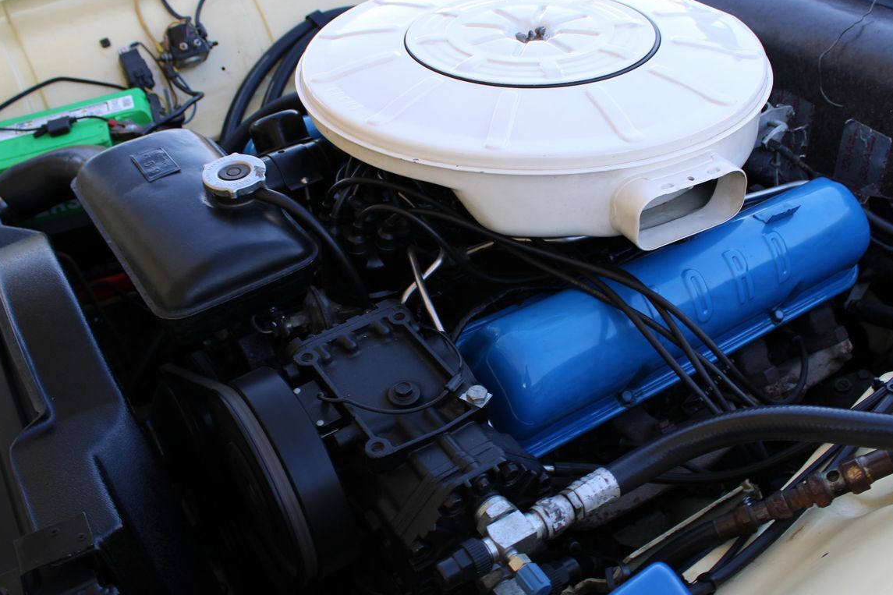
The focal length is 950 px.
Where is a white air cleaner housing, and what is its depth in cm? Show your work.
Pixel: (549, 100)
Edges: (299, 66), (754, 130)
Size in the image = √((754 − 299)² + (130 − 66)²) = 459 px
Real size ≈ 36.9 cm
Distance = focal length × real size / size in the image = 950 × 36.9 / 459 = 76.4 cm
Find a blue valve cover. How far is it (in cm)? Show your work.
Pixel: (700, 277)
Edges: (491, 401), (862, 217)
Size in the image = √((862 − 491)² + (401 − 217)²) = 414 px
Real size ≈ 35.3 cm
Distance = focal length × real size / size in the image = 950 × 35.3 / 414 = 81.0 cm
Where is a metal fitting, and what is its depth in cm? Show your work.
Pixel: (575, 501)
Edges: (540, 523), (615, 478)
Size in the image = √((615 − 540)² + (523 − 478)²) = 87 px
Real size ≈ 6.1 cm
Distance = focal length × real size / size in the image = 950 × 6.1 / 87 = 66.6 cm
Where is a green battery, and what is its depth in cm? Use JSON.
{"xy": [26, 138], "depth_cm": 111.1}
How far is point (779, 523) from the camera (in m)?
0.713
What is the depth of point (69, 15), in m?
1.234
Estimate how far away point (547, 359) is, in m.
0.752
